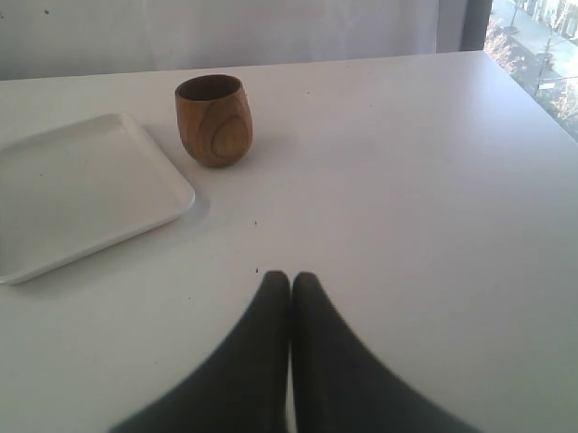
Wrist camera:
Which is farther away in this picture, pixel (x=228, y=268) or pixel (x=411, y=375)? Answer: Pixel (x=228, y=268)
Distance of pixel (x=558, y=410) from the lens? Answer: ~0.262 m
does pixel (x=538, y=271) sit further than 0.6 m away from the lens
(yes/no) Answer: No
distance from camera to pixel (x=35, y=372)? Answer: ~0.304 m
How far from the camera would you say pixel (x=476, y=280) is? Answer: ~0.342 m
